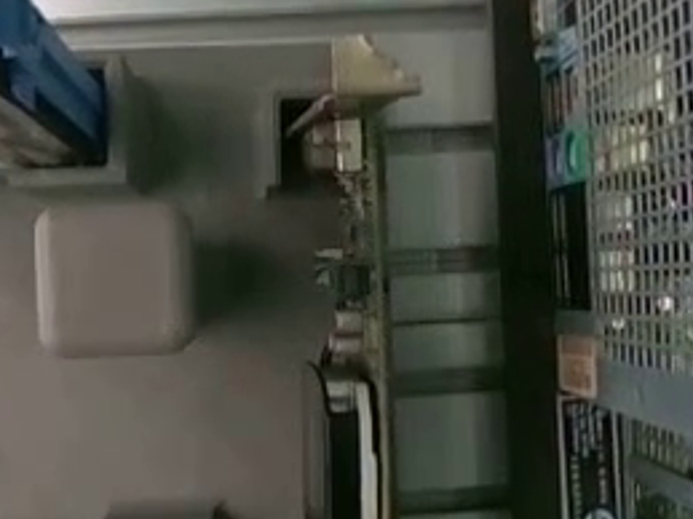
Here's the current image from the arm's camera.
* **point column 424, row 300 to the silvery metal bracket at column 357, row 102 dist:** 12.5 cm
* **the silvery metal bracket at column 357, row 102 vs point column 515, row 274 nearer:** the silvery metal bracket at column 357, row 102
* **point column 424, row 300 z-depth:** 34.9 cm
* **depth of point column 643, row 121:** 25.2 cm
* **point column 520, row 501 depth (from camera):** 33.2 cm
